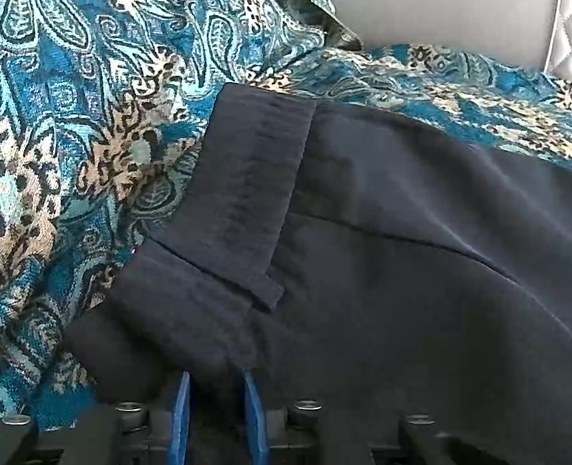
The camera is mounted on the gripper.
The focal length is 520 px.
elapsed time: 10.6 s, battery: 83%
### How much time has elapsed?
10.6 seconds

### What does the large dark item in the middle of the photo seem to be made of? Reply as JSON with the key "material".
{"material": "fabric"}

### Give me the range from the camera to the pants at (495,267). I need it in cm. Round it. Spell it out.
twenty centimetres

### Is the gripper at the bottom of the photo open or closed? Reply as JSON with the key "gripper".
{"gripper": "open"}

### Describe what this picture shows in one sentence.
A gripper with two blue-edged fingers is reaching toward a dark piece of clothing that lies on a blue and beige paisley-patterned cloth.

